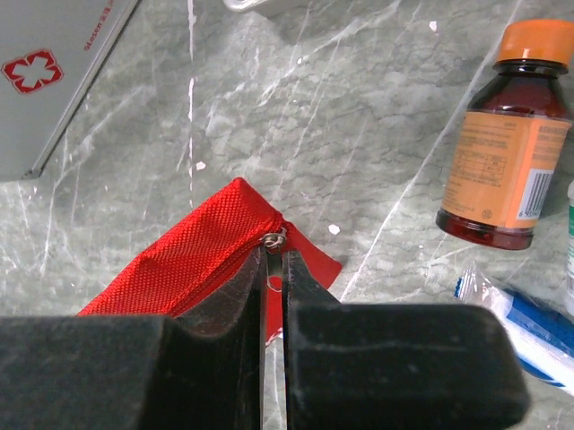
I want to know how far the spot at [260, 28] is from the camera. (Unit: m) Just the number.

0.228

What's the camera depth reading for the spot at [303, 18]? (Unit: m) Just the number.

0.216

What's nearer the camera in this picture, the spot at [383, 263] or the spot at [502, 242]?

spot at [502, 242]

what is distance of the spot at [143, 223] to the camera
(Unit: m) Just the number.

0.301

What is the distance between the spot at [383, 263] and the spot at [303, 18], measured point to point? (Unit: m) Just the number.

0.162

